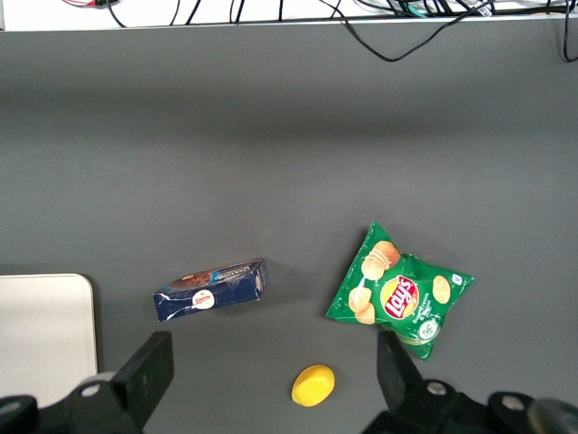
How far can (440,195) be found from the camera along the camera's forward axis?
621mm

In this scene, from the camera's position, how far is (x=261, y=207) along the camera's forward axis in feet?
2.038

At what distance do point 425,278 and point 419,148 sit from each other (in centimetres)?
21.9

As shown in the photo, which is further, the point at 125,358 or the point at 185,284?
the point at 125,358

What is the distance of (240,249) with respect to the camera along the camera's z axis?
2.046 ft

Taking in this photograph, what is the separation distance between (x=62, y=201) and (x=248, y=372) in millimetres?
440

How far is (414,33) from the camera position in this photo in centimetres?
61.0

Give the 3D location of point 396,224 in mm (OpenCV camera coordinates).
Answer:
(176, 18, 623)

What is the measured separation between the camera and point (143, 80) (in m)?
0.614

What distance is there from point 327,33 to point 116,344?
2.138 feet

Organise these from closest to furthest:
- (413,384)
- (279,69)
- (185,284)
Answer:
(413,384)
(185,284)
(279,69)

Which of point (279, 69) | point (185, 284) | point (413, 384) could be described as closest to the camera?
point (413, 384)

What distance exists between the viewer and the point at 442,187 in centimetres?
62.0

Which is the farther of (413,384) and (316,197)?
(316,197)

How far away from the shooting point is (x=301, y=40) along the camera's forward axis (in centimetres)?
61.1

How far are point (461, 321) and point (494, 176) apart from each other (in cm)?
26.0

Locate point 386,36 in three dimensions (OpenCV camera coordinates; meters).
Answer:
(0.155, -0.301, 0.610)

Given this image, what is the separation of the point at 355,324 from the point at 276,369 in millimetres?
161

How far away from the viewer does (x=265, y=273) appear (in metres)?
0.618

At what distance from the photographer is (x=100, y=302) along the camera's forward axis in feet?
2.076

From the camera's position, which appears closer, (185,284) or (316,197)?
(185,284)

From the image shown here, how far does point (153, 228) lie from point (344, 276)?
34.1cm

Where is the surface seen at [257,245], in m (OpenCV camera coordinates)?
(-0.064, 0.054, 0.624)
